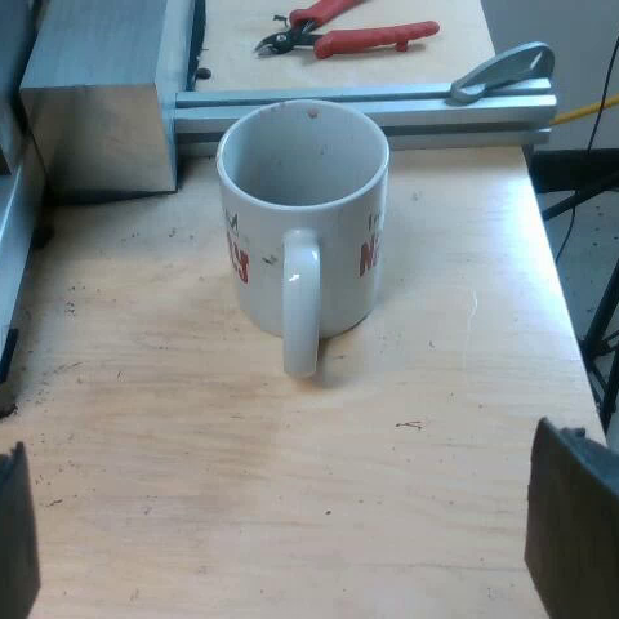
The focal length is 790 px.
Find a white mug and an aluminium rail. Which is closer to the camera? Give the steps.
White mug: pixel (303, 226), depth ≈ 35.9 cm
Aluminium rail: pixel (415, 114), depth ≈ 49.8 cm
Depths: 35.9 < 49.8
Answer: white mug
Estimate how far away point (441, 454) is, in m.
0.37
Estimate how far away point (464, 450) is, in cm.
37.4
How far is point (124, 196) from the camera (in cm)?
50.4
